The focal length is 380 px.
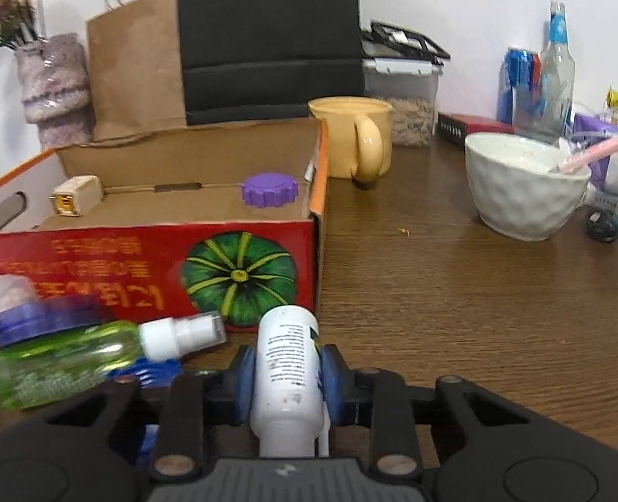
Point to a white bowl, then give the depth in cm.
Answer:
[523,186], 24.9 cm

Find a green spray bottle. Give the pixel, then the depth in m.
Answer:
(84, 356), 0.153 m

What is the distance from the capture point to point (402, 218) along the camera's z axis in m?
0.322

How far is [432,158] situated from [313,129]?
188 mm

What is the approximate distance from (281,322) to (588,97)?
27.99 inches

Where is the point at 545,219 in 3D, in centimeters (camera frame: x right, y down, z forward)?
(19.0, -2.7, 26.0)

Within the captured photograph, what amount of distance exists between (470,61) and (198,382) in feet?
2.093

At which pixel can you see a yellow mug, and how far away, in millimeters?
(350, 137), 376 millimeters

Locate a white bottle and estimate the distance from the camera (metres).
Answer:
[287, 369], 0.122 metres

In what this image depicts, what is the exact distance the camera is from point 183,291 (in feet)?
0.625

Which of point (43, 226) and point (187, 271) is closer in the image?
point (187, 271)

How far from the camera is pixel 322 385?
4.70 inches

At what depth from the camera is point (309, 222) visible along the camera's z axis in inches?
6.59

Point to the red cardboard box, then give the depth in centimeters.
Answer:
(109, 254), 18.0 centimeters

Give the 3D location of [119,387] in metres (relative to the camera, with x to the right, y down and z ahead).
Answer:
(-0.046, 0.033, 0.080)

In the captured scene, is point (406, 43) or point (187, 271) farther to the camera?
point (406, 43)

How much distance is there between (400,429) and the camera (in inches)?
2.67

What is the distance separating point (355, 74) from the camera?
1.510 ft

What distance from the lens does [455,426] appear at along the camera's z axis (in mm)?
70

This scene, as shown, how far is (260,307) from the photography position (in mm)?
194

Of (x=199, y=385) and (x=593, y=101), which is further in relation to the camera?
(x=593, y=101)

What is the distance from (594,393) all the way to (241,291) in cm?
20.2
